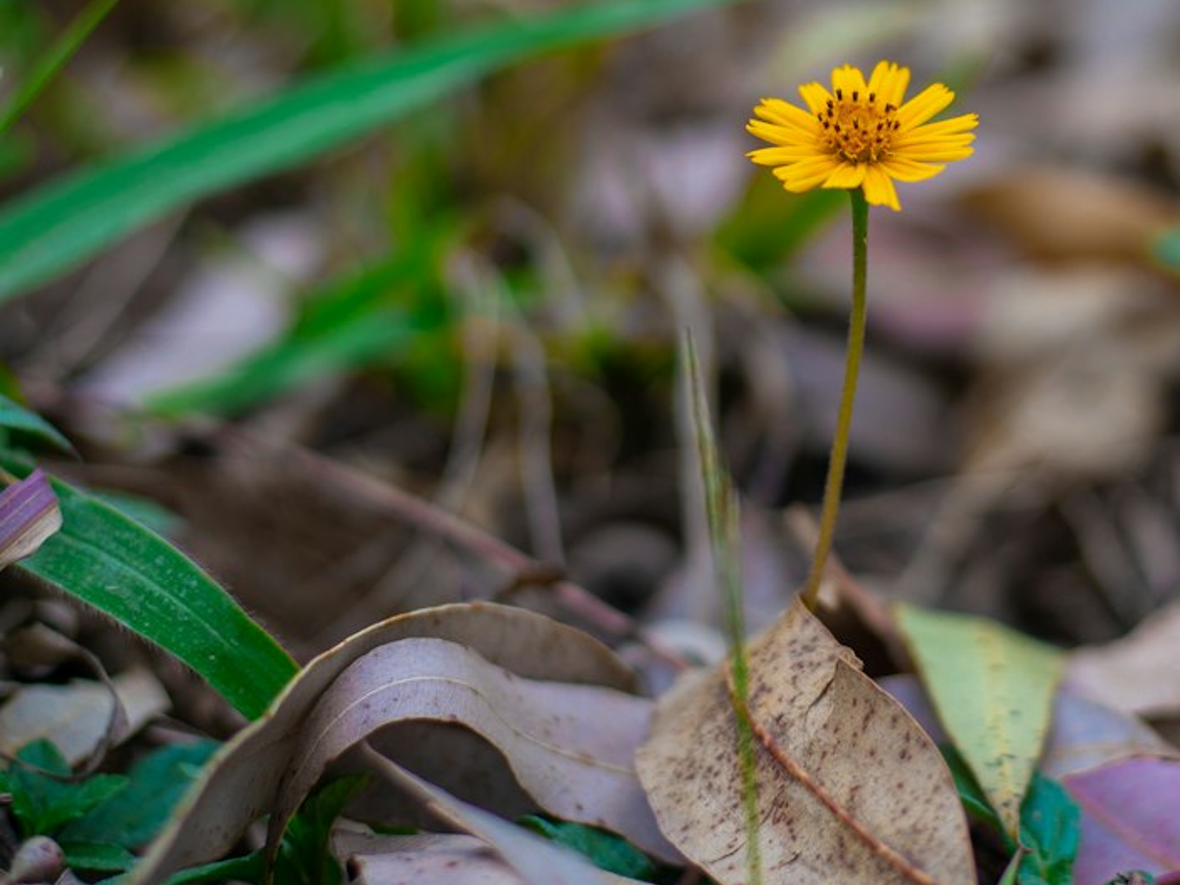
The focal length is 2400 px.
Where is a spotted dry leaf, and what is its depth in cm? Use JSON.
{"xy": [818, 802], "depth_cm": 22.4}
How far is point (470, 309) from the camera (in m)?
0.298
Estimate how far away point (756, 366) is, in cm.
31.7
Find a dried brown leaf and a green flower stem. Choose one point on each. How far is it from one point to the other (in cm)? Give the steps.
Dried brown leaf: pixel (295, 706), depth ≈ 22.0 cm
Green flower stem: pixel (845, 394), depth ≈ 21.6 cm
Difference across the image ≈ 5.8 cm
Depth difference = 22.0 - 21.6 = 0.4 cm
Straight-line distance = sqrt(difference across the image^2 + depth difference^2) = sqrt(5.8^2 + 0.4^2) = 5.8 cm
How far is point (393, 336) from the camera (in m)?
0.286
